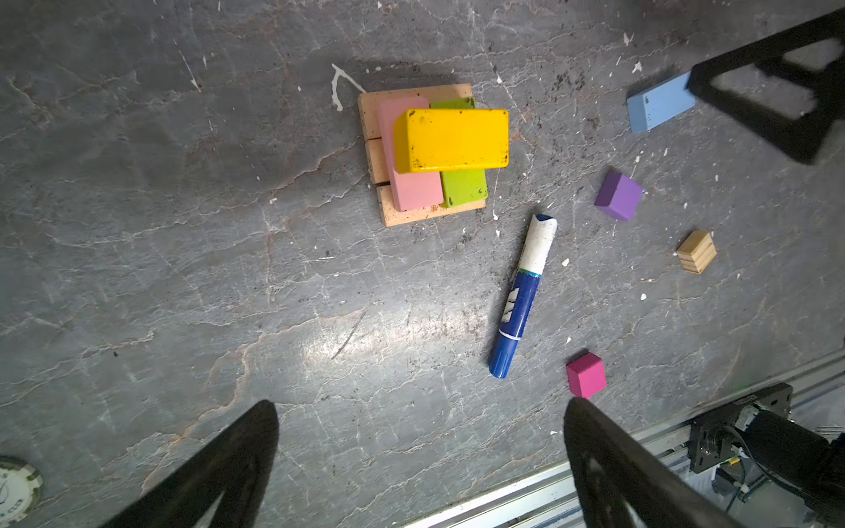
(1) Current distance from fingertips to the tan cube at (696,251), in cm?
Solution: 35.0 centimeters.
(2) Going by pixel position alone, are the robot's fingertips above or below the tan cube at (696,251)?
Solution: Below.
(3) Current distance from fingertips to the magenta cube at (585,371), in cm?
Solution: 24.2 centimeters.
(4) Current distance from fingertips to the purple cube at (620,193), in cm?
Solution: 25.2 centimeters.
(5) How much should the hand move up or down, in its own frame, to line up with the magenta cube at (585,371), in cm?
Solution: 12.9 centimeters down.
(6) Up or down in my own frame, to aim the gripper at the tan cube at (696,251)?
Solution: Down.
